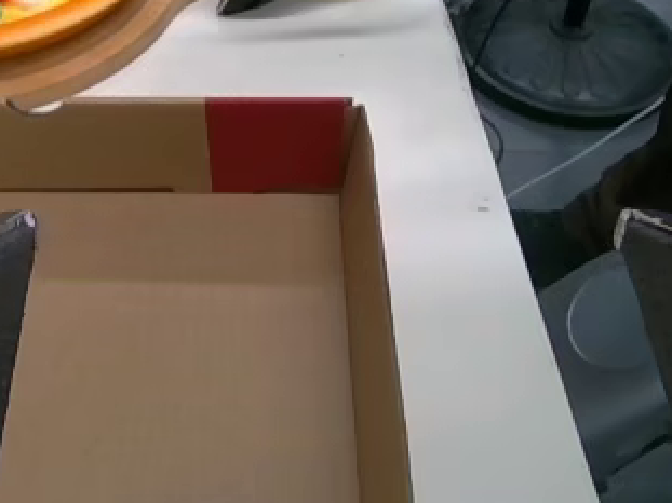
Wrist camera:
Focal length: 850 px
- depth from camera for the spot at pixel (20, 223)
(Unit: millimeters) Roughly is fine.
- 94 mm.
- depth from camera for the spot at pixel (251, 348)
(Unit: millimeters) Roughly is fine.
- 273 mm.
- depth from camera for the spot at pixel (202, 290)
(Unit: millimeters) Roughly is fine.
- 285 mm.
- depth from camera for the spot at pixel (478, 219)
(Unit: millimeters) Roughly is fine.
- 312 mm.
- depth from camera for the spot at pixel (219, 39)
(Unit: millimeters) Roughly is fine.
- 367 mm.
